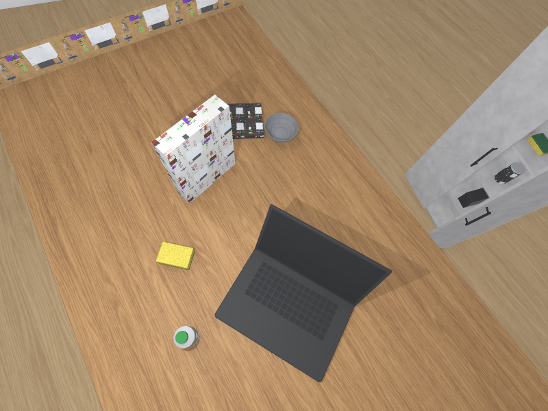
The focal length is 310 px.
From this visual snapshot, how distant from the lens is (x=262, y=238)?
0.924 m

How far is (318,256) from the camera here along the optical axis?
85.6cm

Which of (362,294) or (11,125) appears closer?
(362,294)

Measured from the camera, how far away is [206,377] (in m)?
0.842

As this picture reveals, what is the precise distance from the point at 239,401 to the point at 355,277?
45.6cm

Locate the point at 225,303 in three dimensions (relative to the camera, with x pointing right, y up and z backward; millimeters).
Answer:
(-144, -288, -907)

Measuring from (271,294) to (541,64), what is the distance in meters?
1.355

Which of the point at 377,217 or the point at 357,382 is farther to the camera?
the point at 377,217

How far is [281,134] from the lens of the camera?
3.785 ft

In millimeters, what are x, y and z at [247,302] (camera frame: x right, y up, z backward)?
(-78, -287, -912)

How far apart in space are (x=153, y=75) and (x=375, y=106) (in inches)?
70.35

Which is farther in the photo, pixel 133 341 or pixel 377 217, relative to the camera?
pixel 377 217

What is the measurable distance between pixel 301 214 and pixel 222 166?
1.015 feet

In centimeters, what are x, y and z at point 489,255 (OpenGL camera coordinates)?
(142.0, -32.7, -202.8)

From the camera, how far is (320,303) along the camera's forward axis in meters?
0.923

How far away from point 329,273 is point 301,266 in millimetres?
87

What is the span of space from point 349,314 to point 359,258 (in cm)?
23.0

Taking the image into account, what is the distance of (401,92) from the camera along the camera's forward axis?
2511 millimetres

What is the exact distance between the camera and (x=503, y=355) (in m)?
0.912

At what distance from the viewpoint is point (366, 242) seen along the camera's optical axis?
3.339 ft

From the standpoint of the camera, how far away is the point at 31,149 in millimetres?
1070
